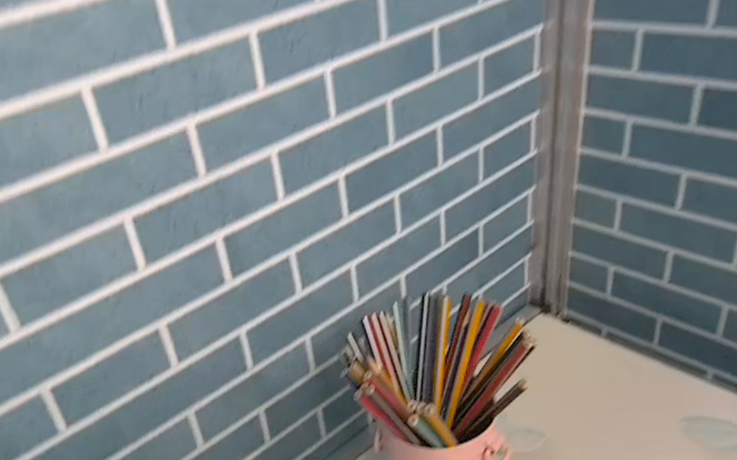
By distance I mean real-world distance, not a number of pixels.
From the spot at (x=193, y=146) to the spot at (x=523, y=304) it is 52 cm.
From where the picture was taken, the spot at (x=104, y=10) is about 38 cm away.
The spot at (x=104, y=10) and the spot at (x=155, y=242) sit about 14 cm from each other.
